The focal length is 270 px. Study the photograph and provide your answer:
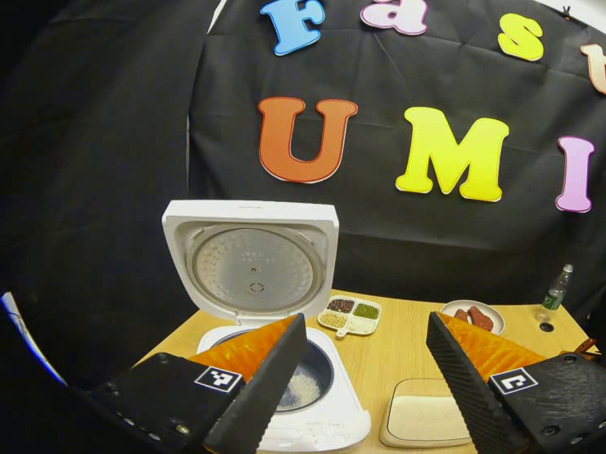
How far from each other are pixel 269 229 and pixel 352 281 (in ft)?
1.941

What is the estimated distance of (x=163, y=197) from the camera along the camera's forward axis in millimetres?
762

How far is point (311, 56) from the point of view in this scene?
67.6 centimetres

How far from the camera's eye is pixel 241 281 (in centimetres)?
38.0

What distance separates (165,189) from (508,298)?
4.082 feet

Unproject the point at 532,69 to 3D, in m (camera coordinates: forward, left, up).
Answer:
(0.439, -0.694, 0.586)

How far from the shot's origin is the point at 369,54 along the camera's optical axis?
2.060ft

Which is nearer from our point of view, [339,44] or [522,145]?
[522,145]

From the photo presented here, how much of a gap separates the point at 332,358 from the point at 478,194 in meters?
0.670

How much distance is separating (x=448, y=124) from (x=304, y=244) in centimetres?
62.5

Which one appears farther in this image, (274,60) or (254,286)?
(274,60)

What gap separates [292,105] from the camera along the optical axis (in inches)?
29.01

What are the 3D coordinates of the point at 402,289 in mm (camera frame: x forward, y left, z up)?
(805, -319, -246)

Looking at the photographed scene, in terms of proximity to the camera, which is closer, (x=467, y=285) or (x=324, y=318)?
(x=324, y=318)

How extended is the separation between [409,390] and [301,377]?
204mm

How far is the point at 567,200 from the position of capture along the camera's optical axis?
518 mm

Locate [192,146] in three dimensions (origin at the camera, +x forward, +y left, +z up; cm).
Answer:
(81.6, 40.0, 29.7)

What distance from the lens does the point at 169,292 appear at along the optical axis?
83.1 cm

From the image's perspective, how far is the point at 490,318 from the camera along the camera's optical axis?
541 mm

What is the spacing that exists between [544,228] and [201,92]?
4.201 feet

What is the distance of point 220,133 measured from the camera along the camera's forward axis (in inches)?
31.24
